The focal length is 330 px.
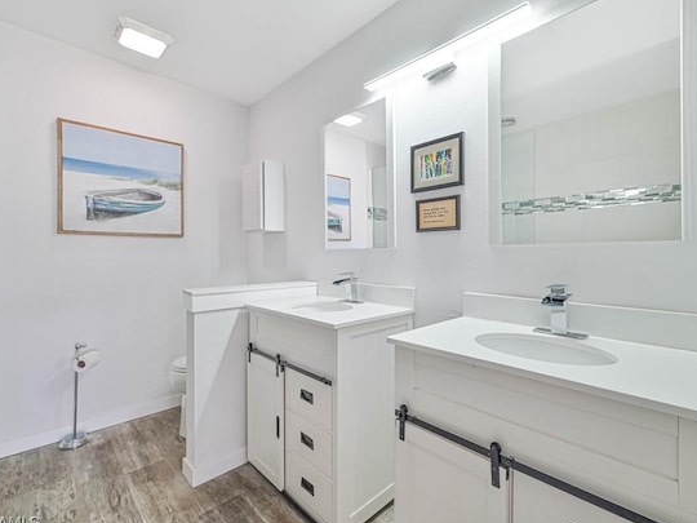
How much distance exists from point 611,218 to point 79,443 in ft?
9.98

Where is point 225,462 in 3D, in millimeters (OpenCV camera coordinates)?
(-667, 1102, 1846)

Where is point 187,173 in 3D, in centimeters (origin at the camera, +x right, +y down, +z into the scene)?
(-126, -69, 271)

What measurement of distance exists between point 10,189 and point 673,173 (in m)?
3.18

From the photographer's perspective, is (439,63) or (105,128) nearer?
(439,63)

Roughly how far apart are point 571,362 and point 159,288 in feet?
8.65

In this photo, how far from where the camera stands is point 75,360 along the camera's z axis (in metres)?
2.16

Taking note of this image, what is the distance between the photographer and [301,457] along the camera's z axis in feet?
5.05

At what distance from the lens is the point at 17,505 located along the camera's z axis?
5.32 ft

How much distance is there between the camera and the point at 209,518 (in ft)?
4.96

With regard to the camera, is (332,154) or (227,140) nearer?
(332,154)

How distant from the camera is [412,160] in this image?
65.2 inches

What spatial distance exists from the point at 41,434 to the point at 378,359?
2.21 m

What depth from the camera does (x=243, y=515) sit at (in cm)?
152

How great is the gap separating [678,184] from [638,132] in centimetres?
21

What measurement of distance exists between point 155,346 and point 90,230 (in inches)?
36.3

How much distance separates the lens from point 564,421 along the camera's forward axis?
731 millimetres

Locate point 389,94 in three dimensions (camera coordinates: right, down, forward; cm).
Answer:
(22, -89, 177)

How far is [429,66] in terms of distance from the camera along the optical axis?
156 centimetres

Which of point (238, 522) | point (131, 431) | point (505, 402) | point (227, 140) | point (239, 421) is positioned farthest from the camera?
point (227, 140)

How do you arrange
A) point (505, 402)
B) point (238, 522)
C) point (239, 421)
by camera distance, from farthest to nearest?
1. point (239, 421)
2. point (238, 522)
3. point (505, 402)

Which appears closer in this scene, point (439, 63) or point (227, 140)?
point (439, 63)

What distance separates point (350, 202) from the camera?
2043mm
